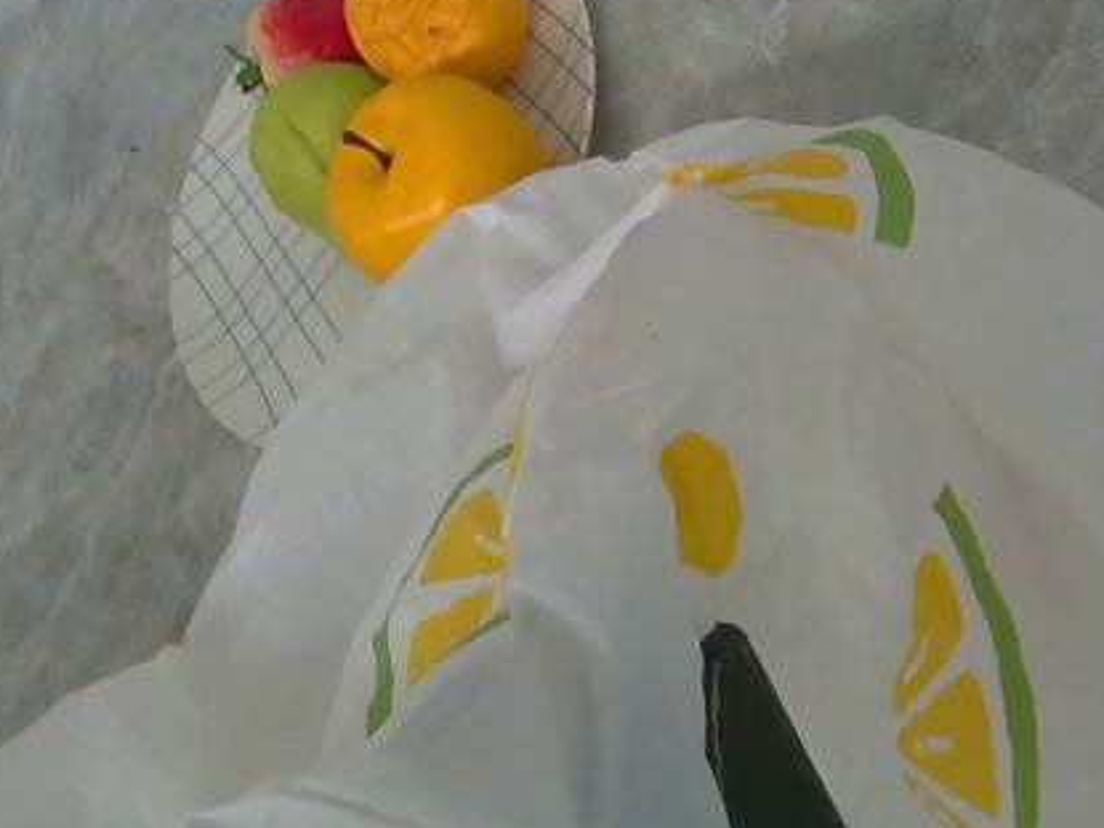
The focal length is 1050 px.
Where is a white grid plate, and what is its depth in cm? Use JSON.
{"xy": [238, 315], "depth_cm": 47.9}
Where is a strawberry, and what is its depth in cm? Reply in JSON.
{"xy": [299, 19], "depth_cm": 43.8}
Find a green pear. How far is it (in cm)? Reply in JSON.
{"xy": [315, 129], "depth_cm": 39.2}
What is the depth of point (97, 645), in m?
0.475
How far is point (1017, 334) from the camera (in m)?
0.186
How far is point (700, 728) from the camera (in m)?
0.078
